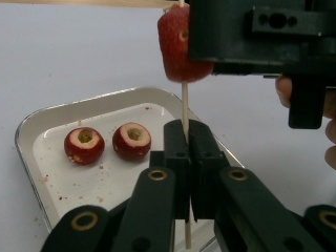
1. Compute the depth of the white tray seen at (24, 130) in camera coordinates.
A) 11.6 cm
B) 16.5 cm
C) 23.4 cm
B)
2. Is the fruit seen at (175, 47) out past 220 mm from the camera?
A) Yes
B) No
B)
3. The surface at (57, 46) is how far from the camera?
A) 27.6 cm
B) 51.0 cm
A)
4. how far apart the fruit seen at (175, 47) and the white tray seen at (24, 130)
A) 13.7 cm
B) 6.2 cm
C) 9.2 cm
A)
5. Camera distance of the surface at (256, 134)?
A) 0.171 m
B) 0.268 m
B)
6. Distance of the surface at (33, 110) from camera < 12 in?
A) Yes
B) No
A)
